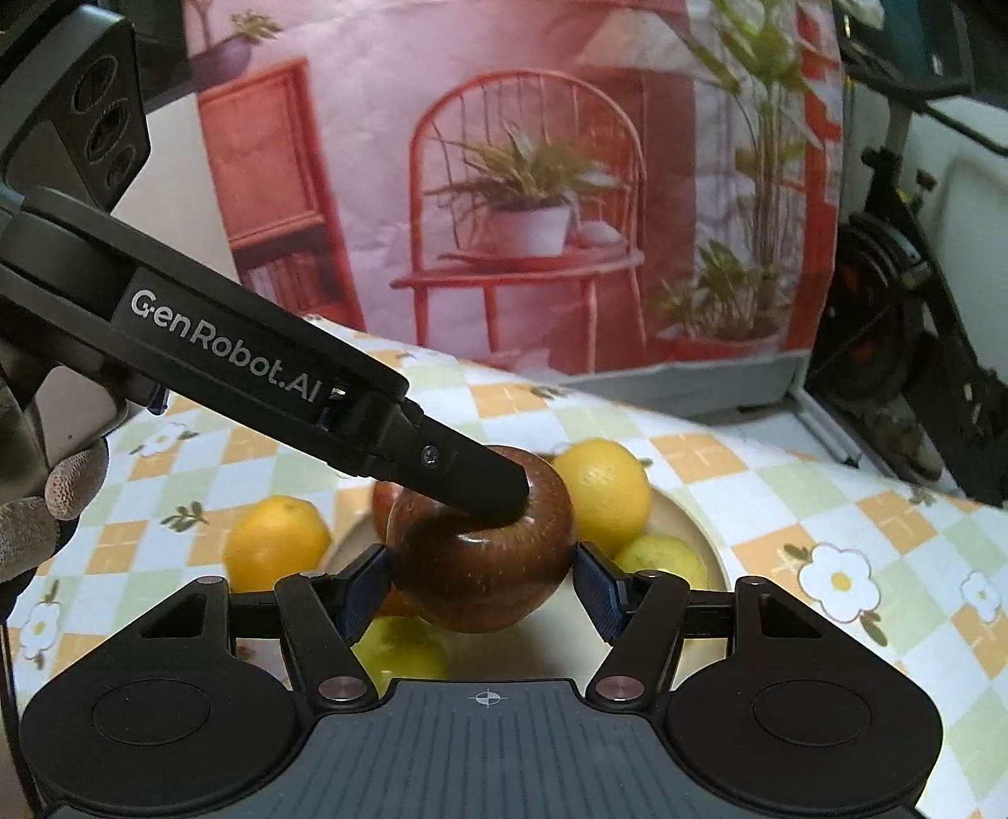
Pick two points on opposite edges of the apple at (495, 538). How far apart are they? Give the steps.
Actual size: about 5.6 cm
Edges: (396, 589), (571, 499)
Size in the image = sqrt((571 - 396)^2 + (589 - 499)^2) = 197 px
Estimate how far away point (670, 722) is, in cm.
4.8
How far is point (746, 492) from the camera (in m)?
0.265
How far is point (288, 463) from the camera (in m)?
0.340
